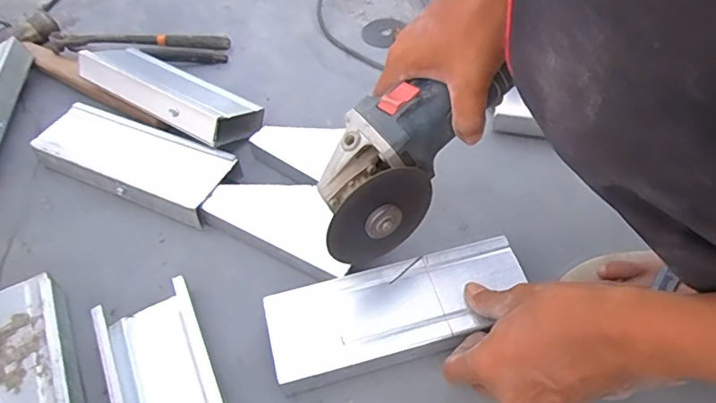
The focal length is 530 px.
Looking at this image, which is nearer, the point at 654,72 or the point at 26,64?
the point at 654,72

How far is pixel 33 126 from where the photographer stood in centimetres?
63.7

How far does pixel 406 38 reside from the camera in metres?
0.393

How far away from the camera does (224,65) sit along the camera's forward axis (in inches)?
28.19

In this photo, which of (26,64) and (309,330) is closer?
(309,330)

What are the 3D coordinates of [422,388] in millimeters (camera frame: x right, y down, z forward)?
(52, 150, 429)

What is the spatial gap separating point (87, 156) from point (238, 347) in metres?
0.279

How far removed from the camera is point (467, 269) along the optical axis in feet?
1.514

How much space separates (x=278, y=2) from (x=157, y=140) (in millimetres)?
353

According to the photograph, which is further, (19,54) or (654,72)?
(19,54)

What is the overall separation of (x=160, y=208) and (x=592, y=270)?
412mm

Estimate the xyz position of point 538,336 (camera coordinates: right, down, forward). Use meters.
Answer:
(0.117, 0.088, 0.347)

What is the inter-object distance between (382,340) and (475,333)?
7.4cm

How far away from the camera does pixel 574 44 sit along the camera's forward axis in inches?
5.79

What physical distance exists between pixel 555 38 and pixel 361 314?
0.325m

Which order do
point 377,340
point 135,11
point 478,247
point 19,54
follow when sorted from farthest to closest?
point 135,11
point 19,54
point 478,247
point 377,340

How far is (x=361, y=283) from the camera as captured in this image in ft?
1.497

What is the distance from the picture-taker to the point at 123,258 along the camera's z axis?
0.525m

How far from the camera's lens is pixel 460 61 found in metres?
0.366

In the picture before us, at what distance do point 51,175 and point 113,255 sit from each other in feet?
0.461

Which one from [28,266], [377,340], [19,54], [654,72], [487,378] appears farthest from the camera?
[19,54]

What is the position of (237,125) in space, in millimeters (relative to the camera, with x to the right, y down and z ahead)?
(-130, -82, 579)

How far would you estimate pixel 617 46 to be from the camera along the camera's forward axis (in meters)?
0.137
